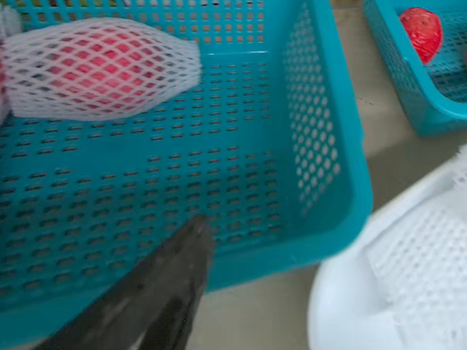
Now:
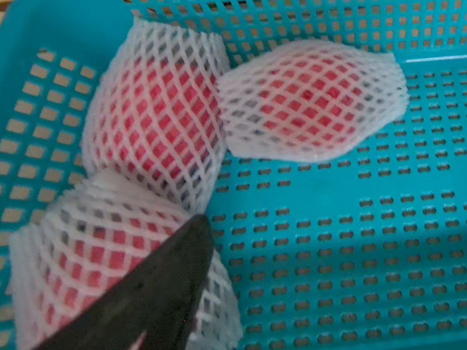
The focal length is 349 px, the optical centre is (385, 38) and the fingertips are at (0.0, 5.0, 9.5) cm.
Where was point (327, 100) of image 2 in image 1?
[117, 67]
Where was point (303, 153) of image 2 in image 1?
[91, 110]
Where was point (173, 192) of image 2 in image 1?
out of view
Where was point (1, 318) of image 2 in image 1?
out of view
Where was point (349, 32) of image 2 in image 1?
[155, 22]
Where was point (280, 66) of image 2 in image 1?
[73, 35]
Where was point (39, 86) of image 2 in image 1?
out of view
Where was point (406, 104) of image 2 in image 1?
[199, 79]
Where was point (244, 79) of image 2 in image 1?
[34, 42]
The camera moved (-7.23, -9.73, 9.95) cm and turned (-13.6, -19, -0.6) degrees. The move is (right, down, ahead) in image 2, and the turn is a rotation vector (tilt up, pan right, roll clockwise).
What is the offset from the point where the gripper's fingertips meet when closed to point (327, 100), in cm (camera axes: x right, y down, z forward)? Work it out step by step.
Same point in image 1: (117, 67)
Lens distortion: small
Without the rotation = (117, 67) rotated by (13.6, 19, 0.6) degrees = (267, -17)
Shift in y = -17 - 100 = -117 px
Pixels from centre = -17 - 38 = -55 px
Depth = (focal length · move down - pixels from centre · move ahead) / shift = (349 · (-9.73) - (-55) · 9.95) / (-117) = (-3395.77 - (-547.25)) / (-117) = -2848.52 / (-117) = 24.3 cm
Right of the camera ≈ -4.0 cm
Down from the camera ≈ 4.0 cm
From the fingertips = (right, down, depth) - fingertips = (-4.0, 4.0, 24.3) - (0.0, 5.0, 9.5) = (-4.0, -1.0, 14.8) cm
Between the fingers? no
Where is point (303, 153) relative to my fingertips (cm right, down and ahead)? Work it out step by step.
Same point in image 1: (91, 110)
Lens distortion: small
Without the rotation = (91, 110) rotated by (13.6, 19, 0.6) degrees = (253, 18)
Shift in y = 18 - 153 = -135 px
Pixels from centre = 18 - 38 = -20 px
Depth = (focal length · move down - pixels from centre · move ahead) / shift = (349 · (-9.73) - (-20) · 9.95) / (-135) = (-3395.77 - (-199)) / (-135) = -3196.77 / (-135) = 23.7 cm
Right of the camera ≈ -5.5 cm
Down from the camera ≈ 7.3 cm
From the fingertips = (right, down, depth) - fingertips = (-5.5, 7.3, 23.7) - (0.0, 5.0, 9.5) = (-5.5, 2.3, 14.2) cm
Between the fingers? no
